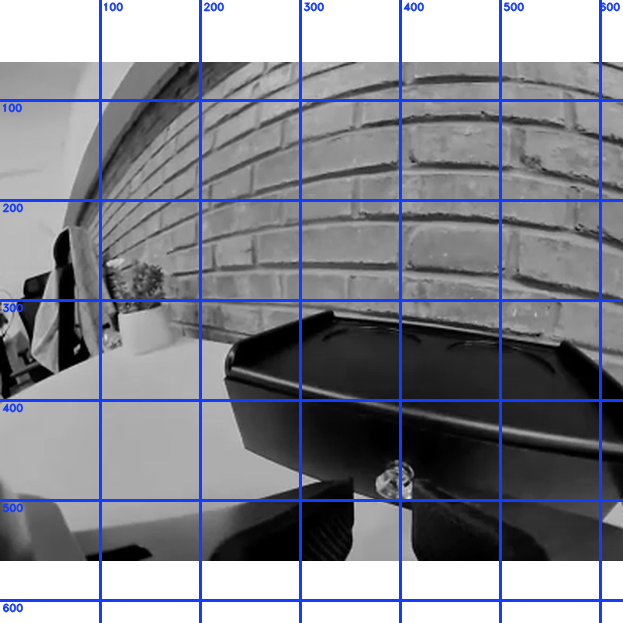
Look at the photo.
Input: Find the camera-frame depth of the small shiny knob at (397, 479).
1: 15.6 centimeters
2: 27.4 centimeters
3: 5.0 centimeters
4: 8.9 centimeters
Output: 4: 8.9 centimeters
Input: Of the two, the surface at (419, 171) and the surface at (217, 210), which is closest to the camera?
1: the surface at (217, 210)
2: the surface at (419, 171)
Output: 2: the surface at (419, 171)
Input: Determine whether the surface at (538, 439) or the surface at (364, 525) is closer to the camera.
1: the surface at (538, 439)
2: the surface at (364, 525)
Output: 1: the surface at (538, 439)
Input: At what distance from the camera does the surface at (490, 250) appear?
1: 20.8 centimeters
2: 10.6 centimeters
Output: 1: 20.8 centimeters
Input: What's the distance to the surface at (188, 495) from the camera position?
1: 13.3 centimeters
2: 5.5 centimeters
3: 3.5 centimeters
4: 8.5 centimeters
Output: 1: 13.3 centimeters
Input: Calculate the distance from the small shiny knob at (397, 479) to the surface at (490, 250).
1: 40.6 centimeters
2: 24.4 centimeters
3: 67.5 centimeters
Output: 2: 24.4 centimeters
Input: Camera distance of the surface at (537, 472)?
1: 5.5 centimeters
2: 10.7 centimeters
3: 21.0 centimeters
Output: 1: 5.5 centimeters
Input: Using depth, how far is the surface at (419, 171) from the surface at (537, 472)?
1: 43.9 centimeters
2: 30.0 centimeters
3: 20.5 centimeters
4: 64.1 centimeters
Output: 2: 30.0 centimeters
